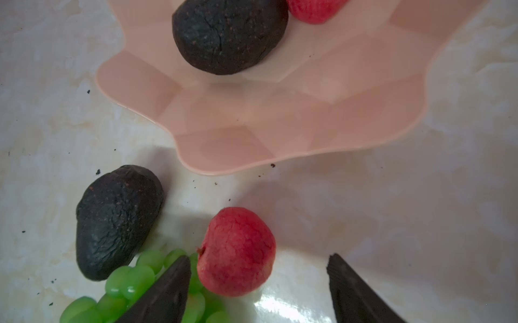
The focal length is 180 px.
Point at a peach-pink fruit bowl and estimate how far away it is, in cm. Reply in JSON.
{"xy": [333, 93], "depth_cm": 13.3}
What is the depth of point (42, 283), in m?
0.199
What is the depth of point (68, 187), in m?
0.208
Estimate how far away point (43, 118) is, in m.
0.233
